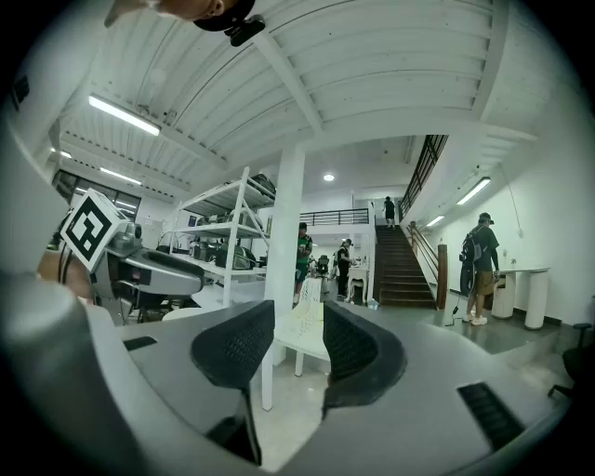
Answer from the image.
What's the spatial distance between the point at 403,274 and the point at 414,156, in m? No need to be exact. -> 5.45 m
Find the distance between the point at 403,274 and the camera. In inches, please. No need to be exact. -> 120 in
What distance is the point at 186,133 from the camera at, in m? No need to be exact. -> 1.60 m
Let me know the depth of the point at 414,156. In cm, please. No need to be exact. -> 483 cm
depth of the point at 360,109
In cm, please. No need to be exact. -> 125 cm
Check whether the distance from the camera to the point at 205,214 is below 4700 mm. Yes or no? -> yes
